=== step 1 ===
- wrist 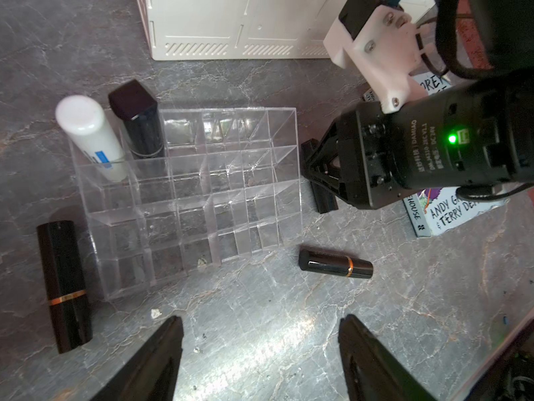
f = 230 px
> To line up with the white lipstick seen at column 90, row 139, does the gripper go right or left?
left
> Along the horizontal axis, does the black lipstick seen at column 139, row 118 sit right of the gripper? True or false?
false
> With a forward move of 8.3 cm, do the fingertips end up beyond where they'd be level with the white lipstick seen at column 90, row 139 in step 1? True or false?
true
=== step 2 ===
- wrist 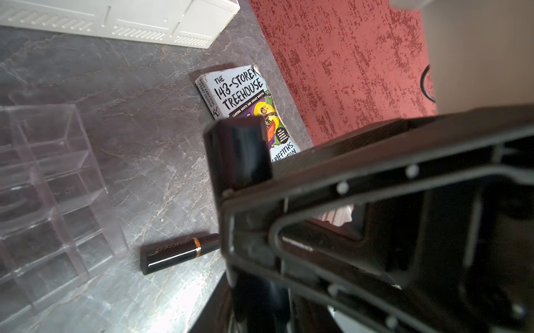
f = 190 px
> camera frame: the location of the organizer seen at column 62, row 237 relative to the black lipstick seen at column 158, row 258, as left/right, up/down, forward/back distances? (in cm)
left: 5.8 cm, then up: 2.8 cm, then back: 2.9 cm
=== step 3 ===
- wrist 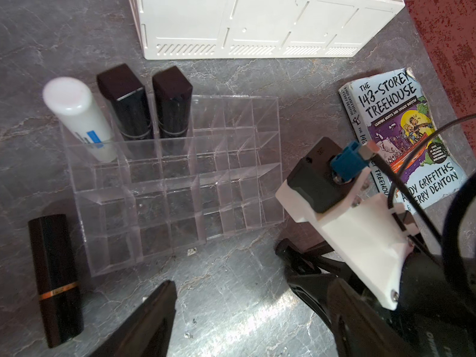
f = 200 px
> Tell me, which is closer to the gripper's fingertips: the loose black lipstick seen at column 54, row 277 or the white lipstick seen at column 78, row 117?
the white lipstick
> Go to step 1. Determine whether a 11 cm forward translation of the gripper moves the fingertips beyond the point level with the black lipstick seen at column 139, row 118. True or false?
true
